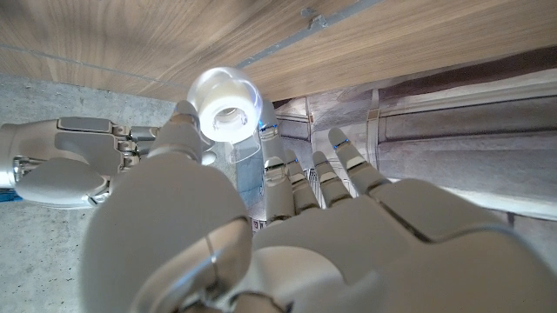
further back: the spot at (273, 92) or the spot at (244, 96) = the spot at (273, 92)
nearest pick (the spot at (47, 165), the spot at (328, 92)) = the spot at (47, 165)
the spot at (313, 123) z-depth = 583 mm
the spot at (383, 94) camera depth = 442 mm
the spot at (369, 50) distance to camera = 309 mm
